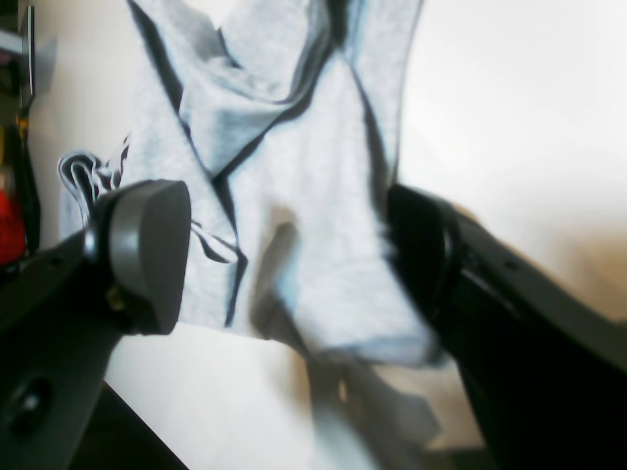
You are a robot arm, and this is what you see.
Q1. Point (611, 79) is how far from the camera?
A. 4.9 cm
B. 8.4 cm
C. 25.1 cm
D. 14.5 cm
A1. B

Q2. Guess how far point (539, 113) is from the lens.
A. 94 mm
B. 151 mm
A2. A

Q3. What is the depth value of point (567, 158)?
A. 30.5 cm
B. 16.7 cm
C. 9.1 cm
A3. C

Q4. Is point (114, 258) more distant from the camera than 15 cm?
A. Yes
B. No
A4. B

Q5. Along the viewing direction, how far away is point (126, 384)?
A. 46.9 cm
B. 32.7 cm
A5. B

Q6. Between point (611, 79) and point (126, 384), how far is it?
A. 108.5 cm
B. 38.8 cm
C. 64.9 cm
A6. B

